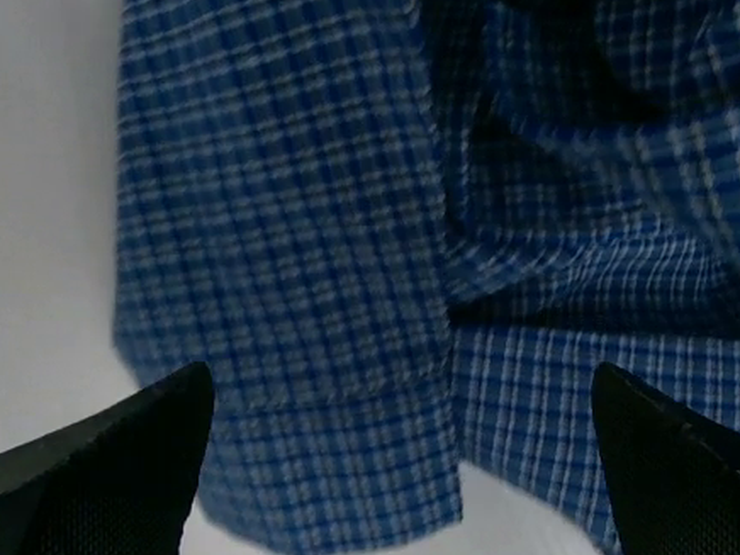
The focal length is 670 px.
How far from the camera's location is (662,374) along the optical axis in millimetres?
200

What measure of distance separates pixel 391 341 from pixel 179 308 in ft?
0.200

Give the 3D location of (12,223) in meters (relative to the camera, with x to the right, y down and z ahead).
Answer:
(-0.105, -0.016, 0.203)

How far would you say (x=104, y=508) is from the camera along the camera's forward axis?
0.098 meters

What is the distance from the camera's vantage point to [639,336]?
0.196 meters

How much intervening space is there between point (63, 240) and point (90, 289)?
0.017m

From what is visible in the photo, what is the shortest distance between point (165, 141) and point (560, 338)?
0.126 metres

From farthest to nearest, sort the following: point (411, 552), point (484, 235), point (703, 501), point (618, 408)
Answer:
point (411, 552) → point (484, 235) → point (618, 408) → point (703, 501)

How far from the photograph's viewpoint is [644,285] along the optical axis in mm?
207

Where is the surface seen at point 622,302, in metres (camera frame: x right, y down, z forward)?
(0.081, 0.008, 0.207)

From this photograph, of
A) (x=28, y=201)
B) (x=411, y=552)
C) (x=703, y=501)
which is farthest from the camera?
(x=411, y=552)

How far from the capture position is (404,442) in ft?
0.622

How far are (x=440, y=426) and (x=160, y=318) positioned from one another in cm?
8.6

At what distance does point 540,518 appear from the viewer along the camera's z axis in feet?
0.840

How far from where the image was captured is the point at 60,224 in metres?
0.205

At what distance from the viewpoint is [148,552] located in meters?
0.114

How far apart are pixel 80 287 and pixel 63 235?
17mm

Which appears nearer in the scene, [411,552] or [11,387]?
[11,387]

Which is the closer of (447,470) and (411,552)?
(447,470)

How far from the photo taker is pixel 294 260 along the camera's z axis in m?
0.180

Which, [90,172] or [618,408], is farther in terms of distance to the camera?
[90,172]

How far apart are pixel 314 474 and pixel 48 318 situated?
0.095 meters

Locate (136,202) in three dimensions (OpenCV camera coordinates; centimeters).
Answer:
(-6.5, -2.1, 19.2)
